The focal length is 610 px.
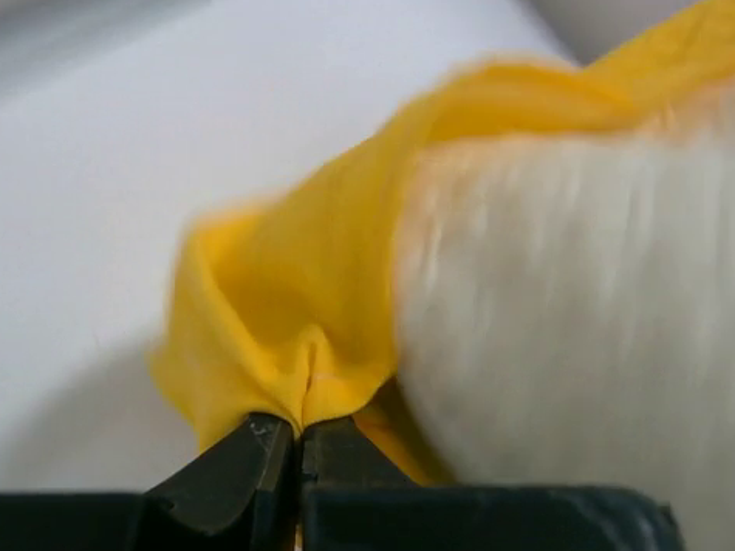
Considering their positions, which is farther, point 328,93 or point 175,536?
point 328,93

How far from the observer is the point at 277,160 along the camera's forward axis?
2.080ft

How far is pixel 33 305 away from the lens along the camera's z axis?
47.2 centimetres

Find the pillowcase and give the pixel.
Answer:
[293,299]

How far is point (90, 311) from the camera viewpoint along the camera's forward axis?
490 mm

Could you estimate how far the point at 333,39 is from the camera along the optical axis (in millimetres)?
736

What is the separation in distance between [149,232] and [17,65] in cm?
19.7

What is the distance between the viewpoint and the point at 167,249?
540 mm

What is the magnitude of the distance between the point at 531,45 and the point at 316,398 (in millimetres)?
898

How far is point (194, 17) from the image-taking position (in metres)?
0.654

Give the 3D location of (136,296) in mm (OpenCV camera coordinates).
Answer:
(-200, 18, 512)

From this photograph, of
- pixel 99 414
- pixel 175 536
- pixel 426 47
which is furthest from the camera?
pixel 426 47

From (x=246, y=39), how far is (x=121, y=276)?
31.6 centimetres

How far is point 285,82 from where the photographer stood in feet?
2.223

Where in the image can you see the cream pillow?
(604, 299)

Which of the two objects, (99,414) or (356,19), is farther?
(356,19)

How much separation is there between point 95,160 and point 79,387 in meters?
0.209

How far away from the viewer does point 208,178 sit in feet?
1.924

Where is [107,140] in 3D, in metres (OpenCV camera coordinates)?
(-0.241, -0.125, 0.554)
